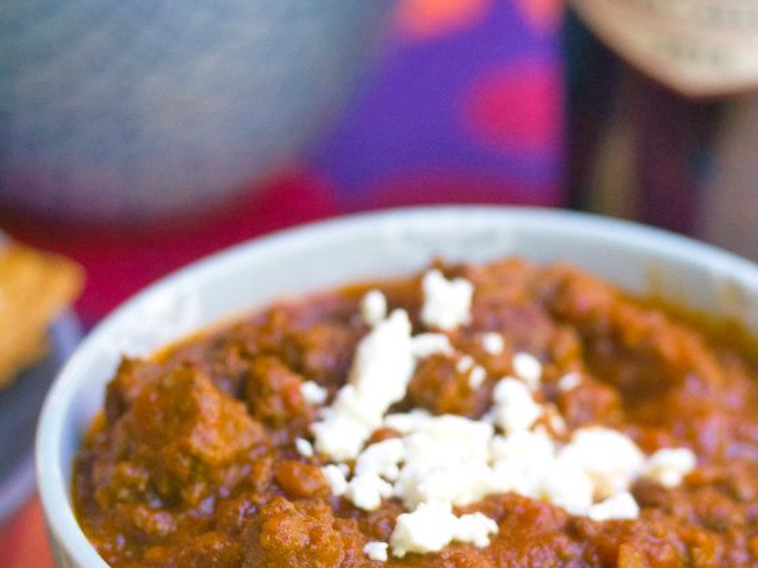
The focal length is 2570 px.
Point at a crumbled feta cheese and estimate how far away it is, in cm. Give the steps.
Position in the image: (467, 448)
Edge pixels: (318, 417), (675, 484)
Size in pixels = sqrt((675 - 318)**2 + (484 - 417)**2) = 363 px
Actual size ~ 5.7 cm
Depth = focal length * actual size / size in pixels = 2570 * 5.7 / 363 = 40.4 cm
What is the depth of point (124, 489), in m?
0.406
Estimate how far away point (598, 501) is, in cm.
40.7
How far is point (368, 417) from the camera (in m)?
0.408
